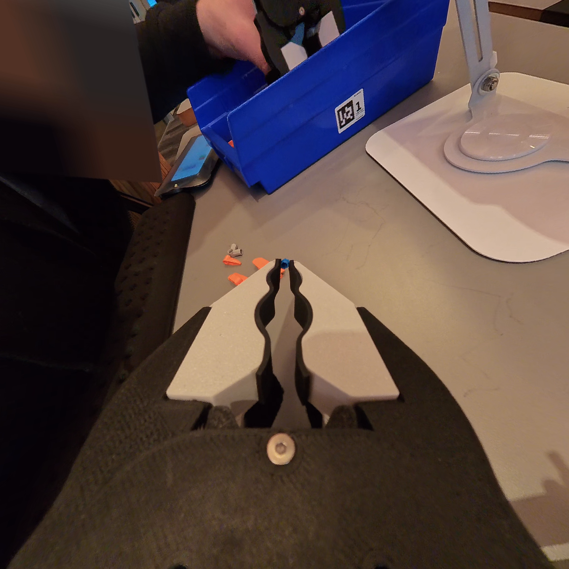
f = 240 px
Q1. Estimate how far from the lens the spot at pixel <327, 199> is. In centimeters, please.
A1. Roughly 26.8 cm from the viewpoint.

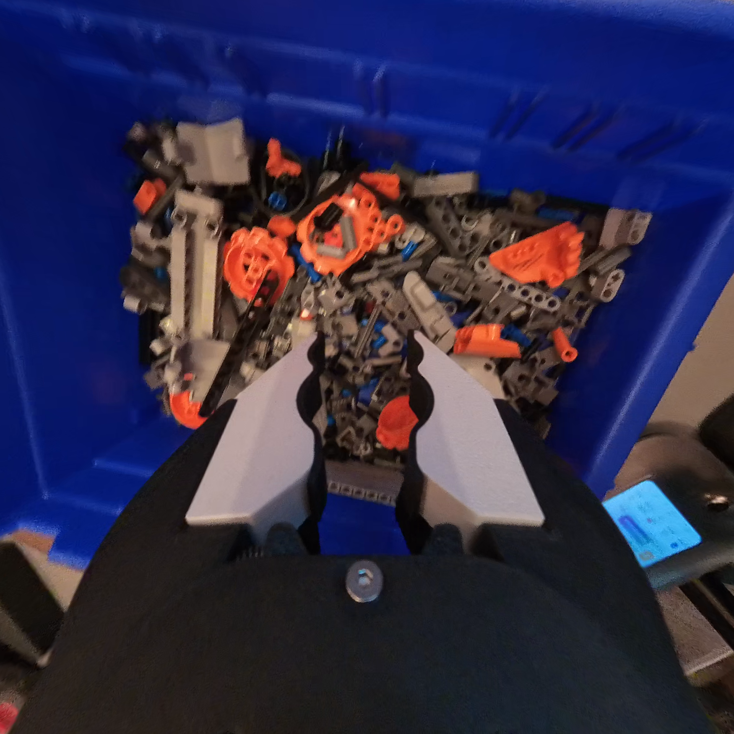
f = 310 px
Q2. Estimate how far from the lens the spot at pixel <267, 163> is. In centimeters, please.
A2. Roughly 14.9 cm from the viewpoint.

